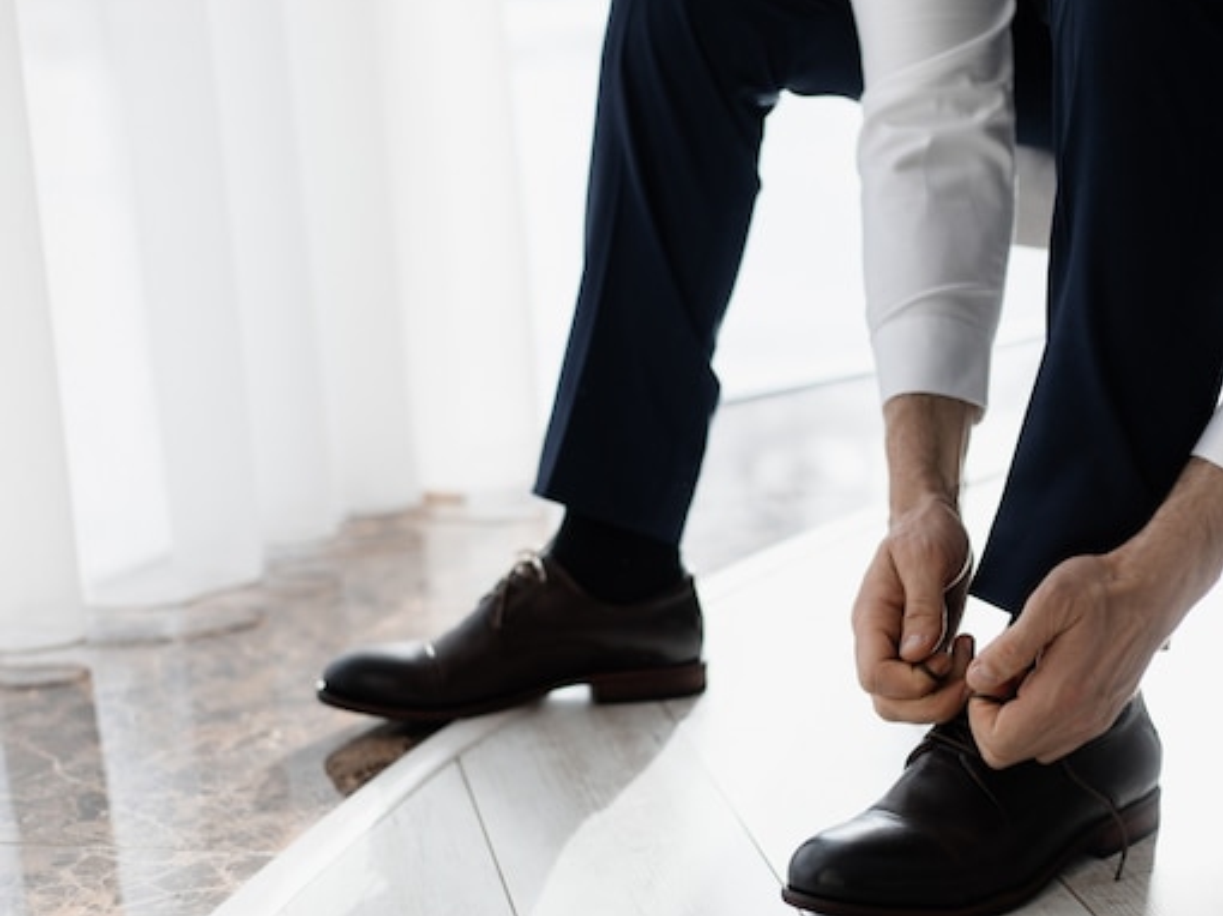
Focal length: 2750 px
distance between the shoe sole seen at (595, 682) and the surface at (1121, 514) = 0.5 m
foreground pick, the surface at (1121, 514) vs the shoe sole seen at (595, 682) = the surface at (1121, 514)
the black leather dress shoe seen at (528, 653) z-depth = 1.9 m
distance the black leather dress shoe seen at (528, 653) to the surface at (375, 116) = 0.7 m
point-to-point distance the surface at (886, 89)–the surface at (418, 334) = 0.9 m
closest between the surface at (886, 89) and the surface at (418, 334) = the surface at (886, 89)
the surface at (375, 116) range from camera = 2.5 m
